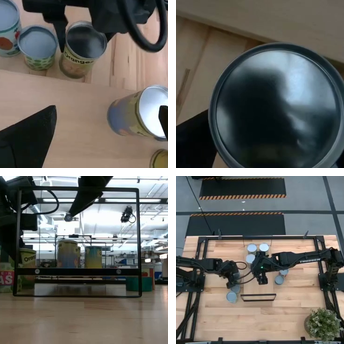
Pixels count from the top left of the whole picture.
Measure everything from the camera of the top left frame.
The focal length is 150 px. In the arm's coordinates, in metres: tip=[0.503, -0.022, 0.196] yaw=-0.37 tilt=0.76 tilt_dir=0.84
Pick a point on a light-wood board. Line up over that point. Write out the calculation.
Light-wood board: pixel (41, 97)
Where the gripper would land: (72, 125)
Error right in the image ~ -0.053 m
Error up in the image ~ 0.043 m
Image right, in the arm's axes = (cos(yaw), sin(yaw)) = (cos(-0.37), sin(-0.37)) = (0.932, -0.362)
Image up, in the arm's axes = (-sin(yaw), cos(yaw)) = (0.362, 0.932)
Move = error right * image right + error up * image up = -0.053 * (0.932, -0.362) + 0.043 * (0.362, 0.932) = (-0.034, 0.059) m
Goal = tip + move = (0.503, -0.022) + (-0.034, 0.059) = (0.469, 0.037) m
Length of the move = sqrt((-0.034)**2 + 0.059**2) = 0.068 m
Already lined up (within 0.02 m)? 0.068 >= 0.02, so no
